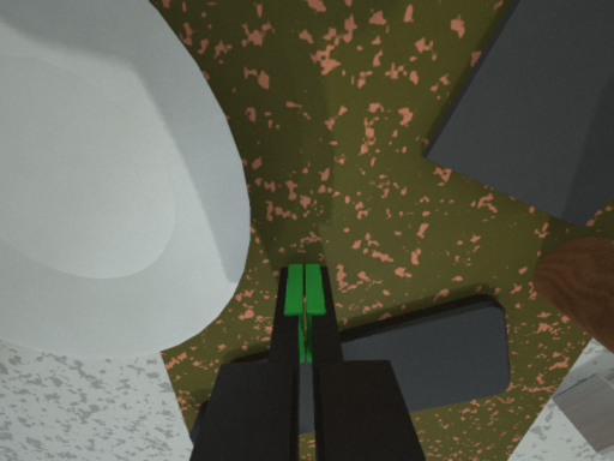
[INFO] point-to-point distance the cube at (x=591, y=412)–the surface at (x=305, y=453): 18 cm
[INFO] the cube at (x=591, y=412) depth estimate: 14 cm
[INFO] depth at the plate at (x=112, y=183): 9 cm
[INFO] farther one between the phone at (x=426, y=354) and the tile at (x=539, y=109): The phone
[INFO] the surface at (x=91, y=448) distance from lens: 19 cm
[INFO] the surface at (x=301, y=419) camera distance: 15 cm
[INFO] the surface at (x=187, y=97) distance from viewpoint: 7 cm
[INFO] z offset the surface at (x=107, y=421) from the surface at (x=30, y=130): 9 cm
